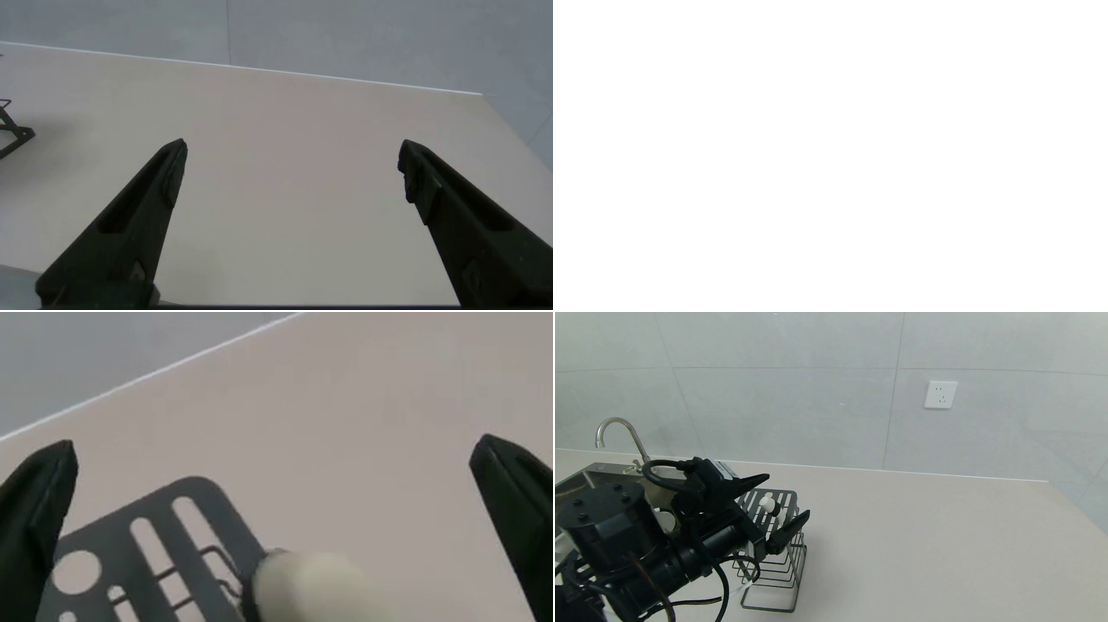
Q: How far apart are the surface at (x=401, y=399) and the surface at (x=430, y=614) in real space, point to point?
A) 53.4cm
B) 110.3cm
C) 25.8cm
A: C
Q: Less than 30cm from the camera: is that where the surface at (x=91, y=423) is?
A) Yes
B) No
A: B
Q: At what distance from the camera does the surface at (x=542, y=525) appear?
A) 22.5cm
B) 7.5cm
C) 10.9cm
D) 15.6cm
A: C
